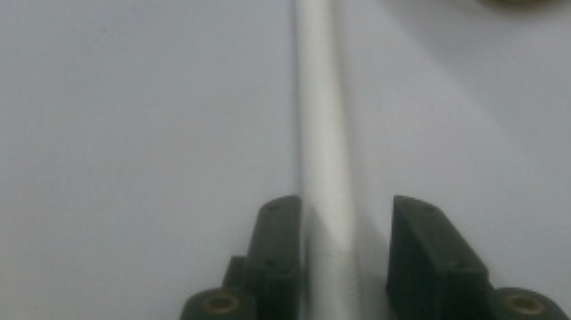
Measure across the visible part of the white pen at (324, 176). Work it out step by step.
Real span ≈ 1.1 cm
Edges: (303, 178), (350, 174)
Span in the image = √((350 - 303)² + (178 - 174)²) = 47 px
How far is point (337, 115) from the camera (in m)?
0.132
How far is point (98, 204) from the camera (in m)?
0.121
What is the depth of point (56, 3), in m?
0.165
